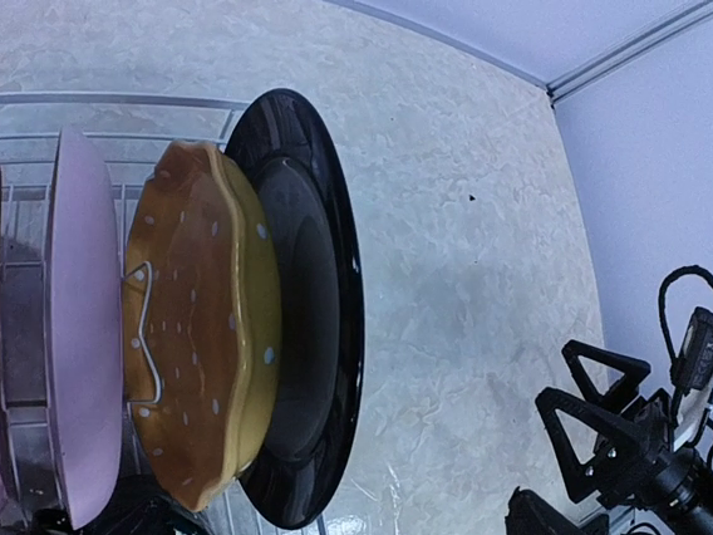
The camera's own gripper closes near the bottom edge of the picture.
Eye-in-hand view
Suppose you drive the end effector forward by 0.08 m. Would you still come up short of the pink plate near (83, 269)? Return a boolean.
False

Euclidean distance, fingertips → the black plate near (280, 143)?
0.152 m.

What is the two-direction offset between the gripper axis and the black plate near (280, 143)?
0.024 m to the left and 0.068 m up.

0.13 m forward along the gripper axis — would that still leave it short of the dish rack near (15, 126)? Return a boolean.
True

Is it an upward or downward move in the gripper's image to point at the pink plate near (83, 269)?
Up.

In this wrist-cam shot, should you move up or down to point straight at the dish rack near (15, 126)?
Up.

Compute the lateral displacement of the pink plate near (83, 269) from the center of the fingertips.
0.081 m to the left.

